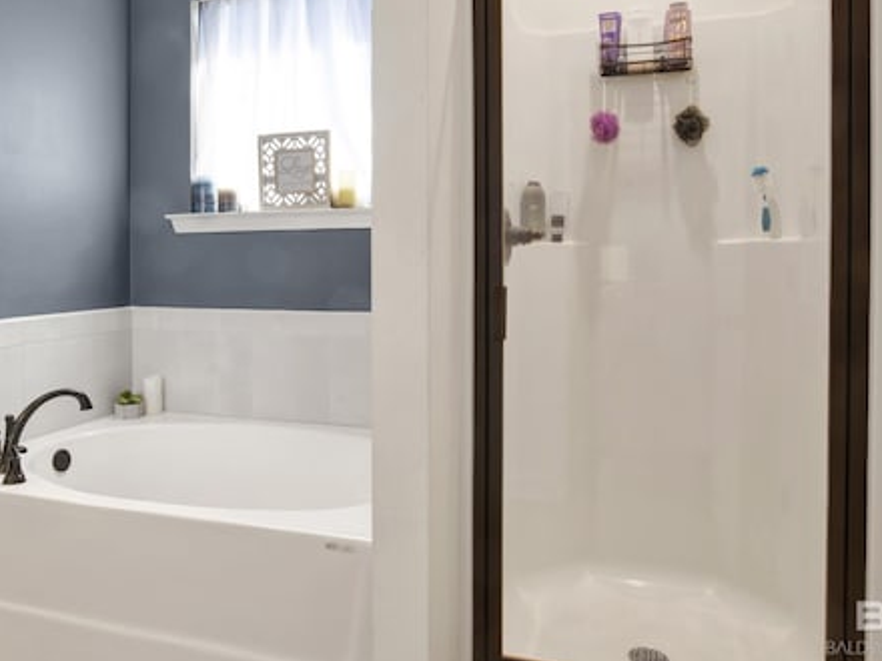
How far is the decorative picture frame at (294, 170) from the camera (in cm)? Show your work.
Edge pixels: (294, 132), (294, 208)
Actual size ≈ 30.5 cm
Apparent size = 208 - 132 = 76 px
Focal length ≈ 770 px
Depth = focal length * actual size / apparent size = 770 * 30.5 / 76 = 309.0 cm
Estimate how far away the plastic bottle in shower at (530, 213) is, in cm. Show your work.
Edge pixels: (536, 181), (536, 237)
Actual size ≈ 16.3 cm
Apparent size = 237 - 181 = 56 px
Depth = focal length * actual size / apparent size = 770 * 16.3 / 56 = 224.1 cm
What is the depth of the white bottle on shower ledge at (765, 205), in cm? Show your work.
Edge pixels: (760, 165), (772, 237)
Actual size ≈ 21.0 cm
Apparent size = sqrt((772 - 760)^2 + (237 - 165)^2) = 73 px
Depth = focal length * actual size / apparent size = 770 * 21.0 / 73 = 221.5 cm
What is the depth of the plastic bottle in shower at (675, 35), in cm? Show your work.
Edge pixels: (678, 2), (677, 69)
Actual size ≈ 20.8 cm
Apparent size = sqrt((678 - 677)^2 + (69 - 2)^2) = 67 px
Depth = focal length * actual size / apparent size = 770 * 20.8 / 67 = 239.0 cm
